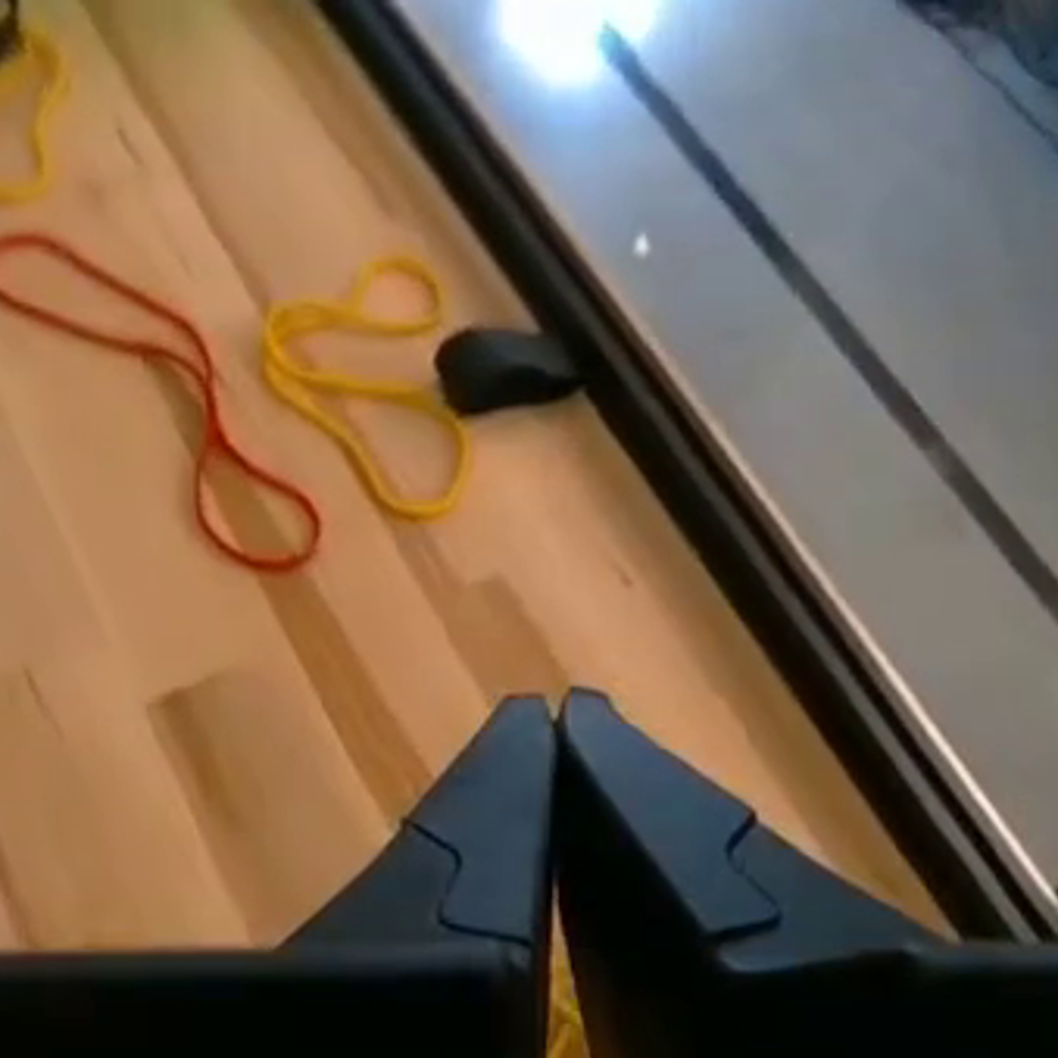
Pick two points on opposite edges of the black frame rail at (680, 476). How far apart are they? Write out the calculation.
True size ≈ 2.8 cm
Edge pixels: (655, 495), (721, 447)
Apparent size = √((721 − 655)² + (495 − 447)²) = 82 px
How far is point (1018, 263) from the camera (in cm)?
214.3
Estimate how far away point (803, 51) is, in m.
2.291
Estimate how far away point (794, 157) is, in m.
2.069
